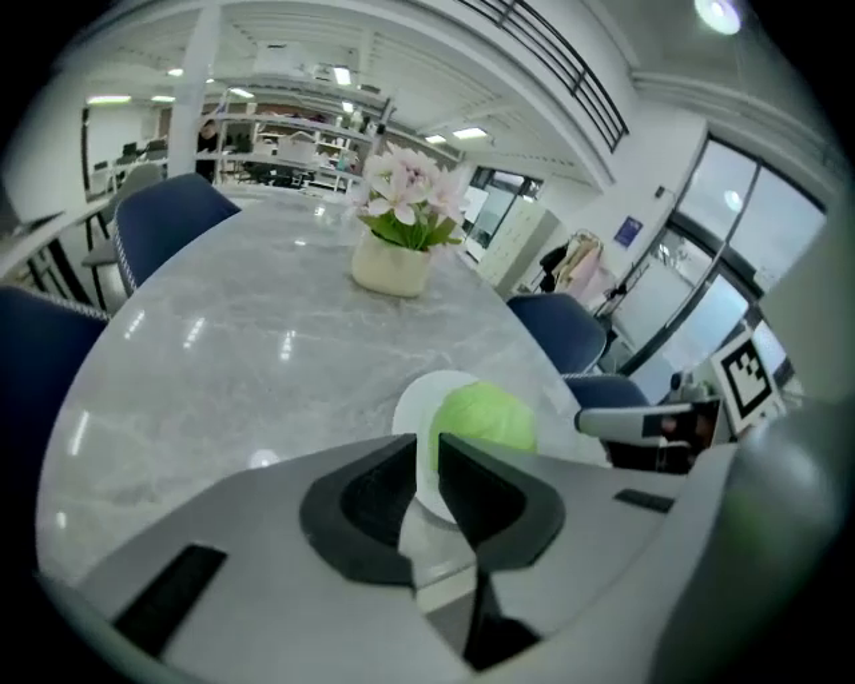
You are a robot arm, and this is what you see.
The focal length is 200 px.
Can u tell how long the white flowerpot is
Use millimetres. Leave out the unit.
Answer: 115
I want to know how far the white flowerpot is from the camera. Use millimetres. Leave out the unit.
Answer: 262
